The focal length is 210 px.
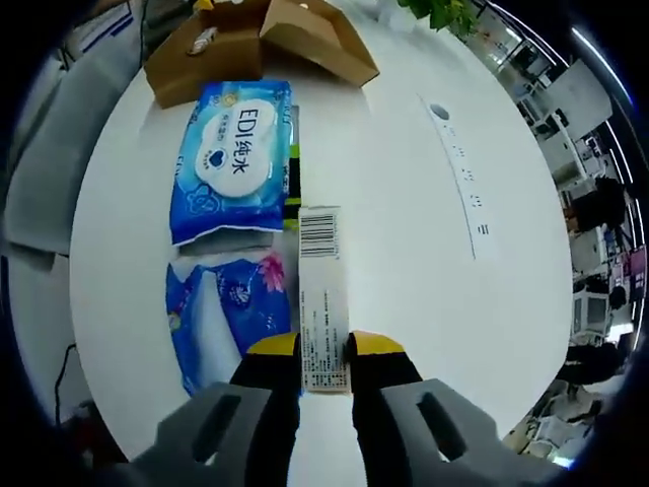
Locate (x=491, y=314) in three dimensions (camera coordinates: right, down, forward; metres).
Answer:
(0.229, 0.103, 0.216)

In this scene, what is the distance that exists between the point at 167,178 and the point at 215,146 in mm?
78

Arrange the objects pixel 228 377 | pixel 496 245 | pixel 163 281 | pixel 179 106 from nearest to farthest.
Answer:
1. pixel 228 377
2. pixel 163 281
3. pixel 179 106
4. pixel 496 245

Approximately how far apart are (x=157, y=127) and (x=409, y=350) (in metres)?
0.412

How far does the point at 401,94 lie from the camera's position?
10.73 inches

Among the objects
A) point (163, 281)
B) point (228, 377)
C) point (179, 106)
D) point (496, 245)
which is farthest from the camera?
point (496, 245)

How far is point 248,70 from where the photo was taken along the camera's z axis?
18.6 centimetres

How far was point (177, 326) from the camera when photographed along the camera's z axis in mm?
108

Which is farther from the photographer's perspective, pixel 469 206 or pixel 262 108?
pixel 469 206

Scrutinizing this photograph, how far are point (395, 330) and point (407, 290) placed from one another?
42mm

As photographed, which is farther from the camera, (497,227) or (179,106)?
(497,227)

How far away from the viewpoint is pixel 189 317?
112 millimetres

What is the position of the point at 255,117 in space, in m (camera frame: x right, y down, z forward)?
(-0.067, -0.117, 0.172)

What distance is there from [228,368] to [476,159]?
0.411 m

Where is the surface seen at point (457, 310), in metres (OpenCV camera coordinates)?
(0.156, 0.084, 0.207)

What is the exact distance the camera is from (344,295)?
0.122m

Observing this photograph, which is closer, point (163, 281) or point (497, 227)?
point (163, 281)

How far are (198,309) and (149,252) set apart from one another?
0.115 meters

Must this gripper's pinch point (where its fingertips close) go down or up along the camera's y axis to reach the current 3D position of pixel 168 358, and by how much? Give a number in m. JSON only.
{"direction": "down", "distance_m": 0.062}

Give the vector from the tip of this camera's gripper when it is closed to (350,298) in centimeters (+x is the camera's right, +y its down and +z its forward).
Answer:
(1.1, -0.1, 6.2)

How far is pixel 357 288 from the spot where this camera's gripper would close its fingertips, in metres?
0.068

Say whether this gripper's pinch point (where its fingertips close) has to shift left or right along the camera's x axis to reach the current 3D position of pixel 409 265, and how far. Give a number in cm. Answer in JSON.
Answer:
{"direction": "right", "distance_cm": 7.5}

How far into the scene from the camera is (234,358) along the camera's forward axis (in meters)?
0.107

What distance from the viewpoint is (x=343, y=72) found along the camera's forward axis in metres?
0.210

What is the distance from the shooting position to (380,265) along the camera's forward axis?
0.662 ft

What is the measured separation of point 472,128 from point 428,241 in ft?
0.928

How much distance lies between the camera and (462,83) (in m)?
0.351
